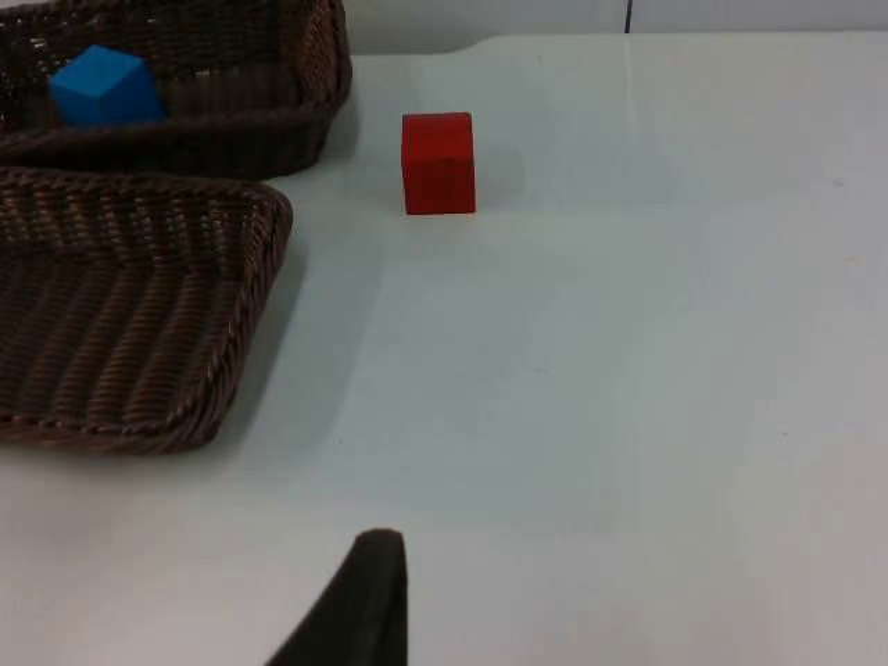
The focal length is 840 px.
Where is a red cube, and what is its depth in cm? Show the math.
Location: (439, 164)
Edge pixels: (438, 113), (438, 214)
Size in pixels = 214 - 113 = 101 px
Real size ≈ 6.8 cm
Depth = focal length × real size / size in pixels = 840 × 6.8 / 101 = 56.6 cm
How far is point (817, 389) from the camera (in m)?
0.479
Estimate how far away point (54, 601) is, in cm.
42.2
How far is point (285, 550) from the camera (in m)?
0.433
